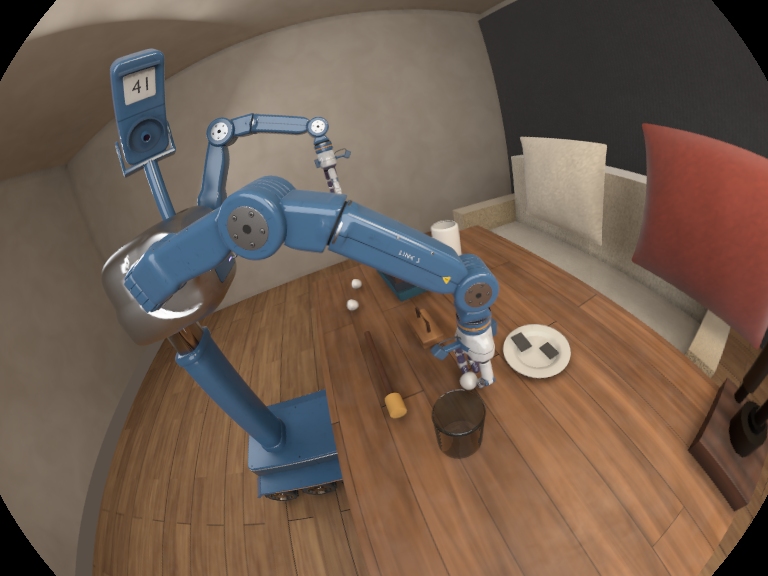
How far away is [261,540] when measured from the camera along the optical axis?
0.745 metres

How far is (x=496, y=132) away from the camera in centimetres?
284.6

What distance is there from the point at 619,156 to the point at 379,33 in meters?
2.751

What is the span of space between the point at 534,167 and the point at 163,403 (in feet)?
11.143

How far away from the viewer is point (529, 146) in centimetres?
120.0

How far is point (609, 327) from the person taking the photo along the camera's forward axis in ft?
1.666

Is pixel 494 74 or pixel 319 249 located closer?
pixel 319 249

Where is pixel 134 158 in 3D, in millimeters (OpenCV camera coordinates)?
(-612, -318, 378)

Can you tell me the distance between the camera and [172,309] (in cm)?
49.9

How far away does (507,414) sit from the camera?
43.9 cm

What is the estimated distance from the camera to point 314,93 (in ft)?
7.045

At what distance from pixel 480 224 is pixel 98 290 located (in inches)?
173.18

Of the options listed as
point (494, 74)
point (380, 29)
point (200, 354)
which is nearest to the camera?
point (200, 354)

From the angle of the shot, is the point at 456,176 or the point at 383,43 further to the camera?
the point at 456,176

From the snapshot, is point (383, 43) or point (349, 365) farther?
point (383, 43)

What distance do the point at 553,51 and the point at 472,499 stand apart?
10.791 ft

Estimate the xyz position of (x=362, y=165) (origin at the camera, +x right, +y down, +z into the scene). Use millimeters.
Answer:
(-236, -1345, 2669)

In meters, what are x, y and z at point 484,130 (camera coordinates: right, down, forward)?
(1.295, -2.030, 2.799)

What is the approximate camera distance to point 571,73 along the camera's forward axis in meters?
1.438

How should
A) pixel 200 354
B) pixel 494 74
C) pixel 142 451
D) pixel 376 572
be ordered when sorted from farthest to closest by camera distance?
pixel 494 74 → pixel 142 451 → pixel 200 354 → pixel 376 572

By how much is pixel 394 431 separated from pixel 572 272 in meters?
1.418

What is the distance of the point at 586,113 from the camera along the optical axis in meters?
1.565

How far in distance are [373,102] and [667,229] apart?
9.197ft
